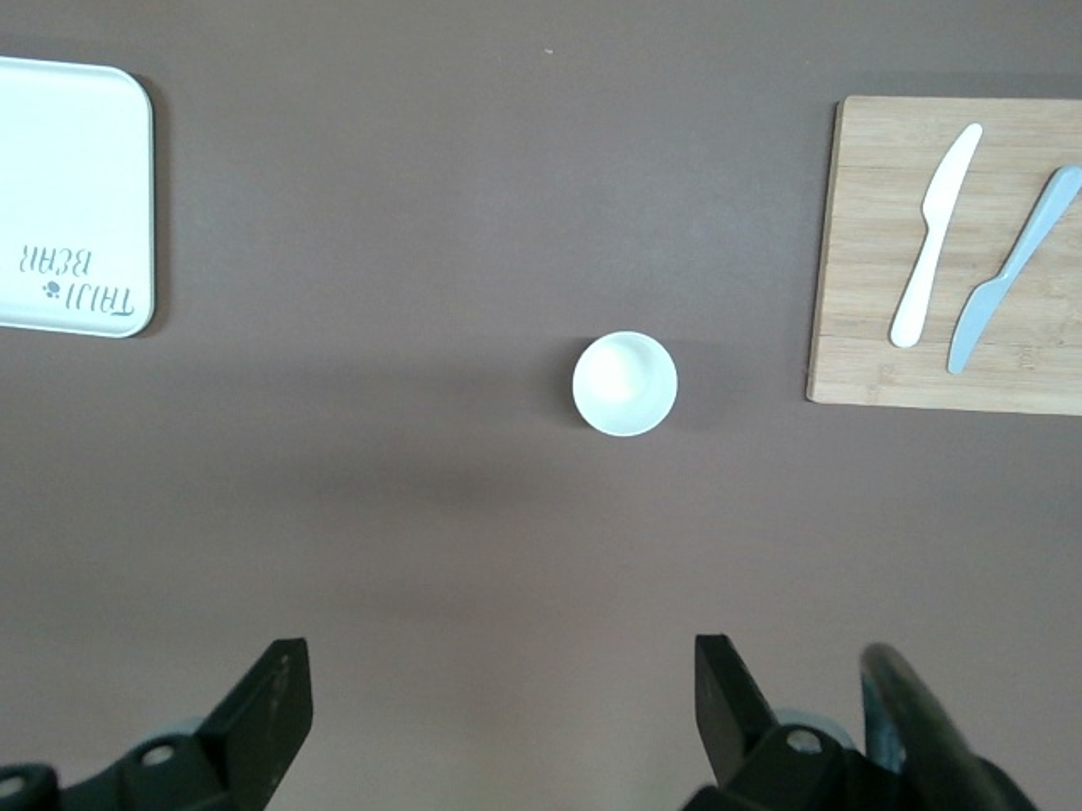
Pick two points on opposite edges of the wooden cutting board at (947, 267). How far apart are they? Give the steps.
Real size ~ 23.9 cm
Endpoints: (943, 407), (953, 98)
Size in the image = sqrt((953 - 943)**2 + (407 - 98)**2) = 309 px
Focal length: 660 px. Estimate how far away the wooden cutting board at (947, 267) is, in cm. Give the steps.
Depth = focal length * real size / size in the image = 660 * 23.9 / 309 = 51.0 cm
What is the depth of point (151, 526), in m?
0.605
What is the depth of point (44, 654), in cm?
63.6
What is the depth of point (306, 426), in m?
0.580
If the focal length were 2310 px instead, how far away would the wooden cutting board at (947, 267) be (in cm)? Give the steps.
Depth = focal length * real size / size in the image = 2310 * 23.9 / 309 = 178.7 cm
